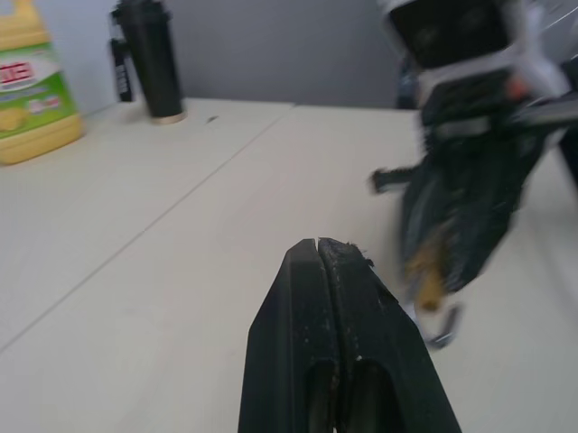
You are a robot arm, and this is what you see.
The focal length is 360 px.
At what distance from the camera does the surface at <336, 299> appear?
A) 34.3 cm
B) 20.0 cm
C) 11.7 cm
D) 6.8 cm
D
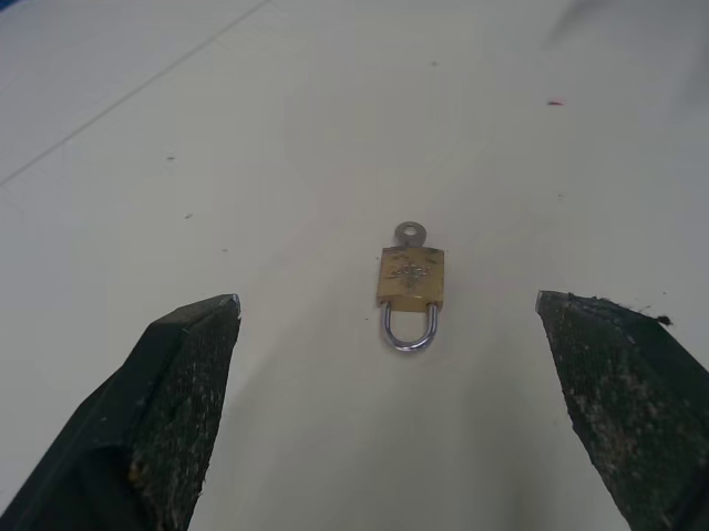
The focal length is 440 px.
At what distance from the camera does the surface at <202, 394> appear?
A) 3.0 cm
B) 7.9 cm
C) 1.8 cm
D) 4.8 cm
B
